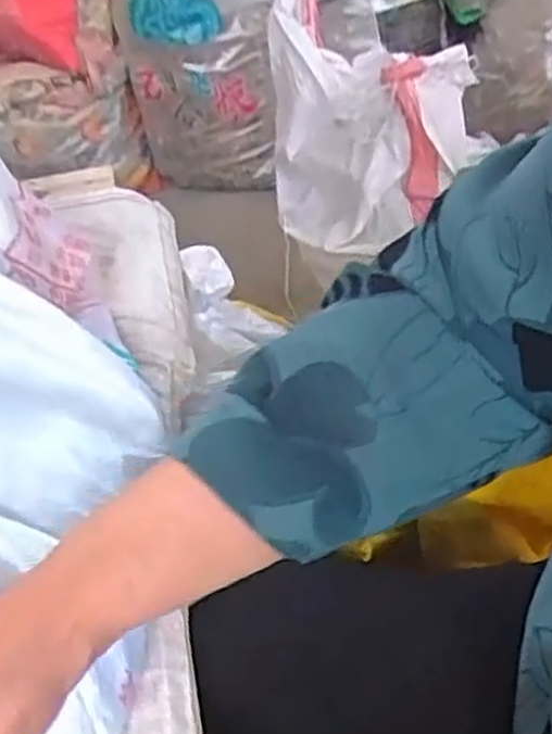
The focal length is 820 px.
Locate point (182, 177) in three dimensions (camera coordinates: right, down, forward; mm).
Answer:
(-174, -357, 1698)

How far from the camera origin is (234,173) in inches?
67.29

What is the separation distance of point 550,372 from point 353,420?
82mm

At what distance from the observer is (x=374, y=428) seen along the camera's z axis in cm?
34.1

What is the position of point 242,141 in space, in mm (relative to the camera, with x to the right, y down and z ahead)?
(-55, -415, 1651)

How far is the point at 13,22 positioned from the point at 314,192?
0.887 m

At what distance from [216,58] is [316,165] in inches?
27.17

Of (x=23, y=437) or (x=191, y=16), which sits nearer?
(x=23, y=437)

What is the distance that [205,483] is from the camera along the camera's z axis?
0.327 m

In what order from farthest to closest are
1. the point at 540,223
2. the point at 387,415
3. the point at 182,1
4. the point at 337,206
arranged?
the point at 182,1, the point at 337,206, the point at 387,415, the point at 540,223

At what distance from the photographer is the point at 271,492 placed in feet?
1.086

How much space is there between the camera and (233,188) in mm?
1748

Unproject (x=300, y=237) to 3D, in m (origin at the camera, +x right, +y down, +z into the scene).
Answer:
(0.032, -0.150, 1.012)

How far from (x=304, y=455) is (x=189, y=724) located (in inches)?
6.30

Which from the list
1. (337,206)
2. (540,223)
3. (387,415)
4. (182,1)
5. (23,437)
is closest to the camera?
(540,223)

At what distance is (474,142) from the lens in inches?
38.23

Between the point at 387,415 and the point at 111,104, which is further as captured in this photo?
the point at 111,104

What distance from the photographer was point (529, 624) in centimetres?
42.4

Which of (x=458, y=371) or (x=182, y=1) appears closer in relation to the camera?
(x=458, y=371)

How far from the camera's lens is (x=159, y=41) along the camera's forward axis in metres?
1.561

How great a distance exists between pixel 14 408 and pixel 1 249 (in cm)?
10.6

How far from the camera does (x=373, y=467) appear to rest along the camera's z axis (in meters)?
0.345

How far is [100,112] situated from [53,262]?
3.789ft
